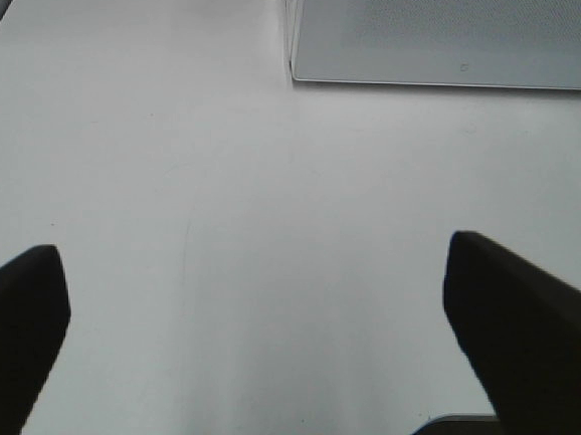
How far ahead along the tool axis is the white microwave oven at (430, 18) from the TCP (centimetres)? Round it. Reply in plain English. In the gripper's forward direction, the gap from the tips to the white microwave oven at (430, 18) measures 39 cm.
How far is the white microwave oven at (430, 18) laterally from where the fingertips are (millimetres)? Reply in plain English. The side offset from the fingertips to the white microwave oven at (430, 18) works out to 169 mm right.
